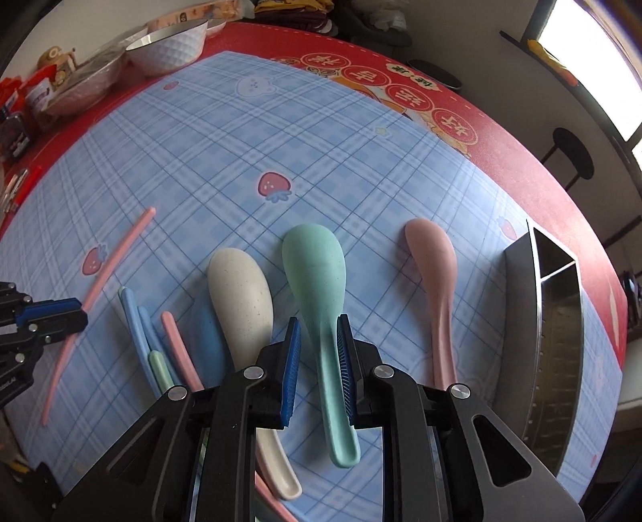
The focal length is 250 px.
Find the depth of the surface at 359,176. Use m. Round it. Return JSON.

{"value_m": 0.19}

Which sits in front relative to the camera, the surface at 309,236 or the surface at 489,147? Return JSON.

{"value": "surface at 309,236"}

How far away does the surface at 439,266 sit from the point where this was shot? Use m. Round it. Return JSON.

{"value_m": 0.15}

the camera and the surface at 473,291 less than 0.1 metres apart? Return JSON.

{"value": false}

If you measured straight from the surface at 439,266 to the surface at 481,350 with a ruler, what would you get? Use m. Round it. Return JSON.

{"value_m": 0.07}

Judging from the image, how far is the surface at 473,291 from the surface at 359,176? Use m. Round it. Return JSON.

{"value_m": 0.13}

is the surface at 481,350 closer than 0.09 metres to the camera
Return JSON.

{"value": false}

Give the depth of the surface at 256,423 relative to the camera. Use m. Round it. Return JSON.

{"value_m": 0.06}

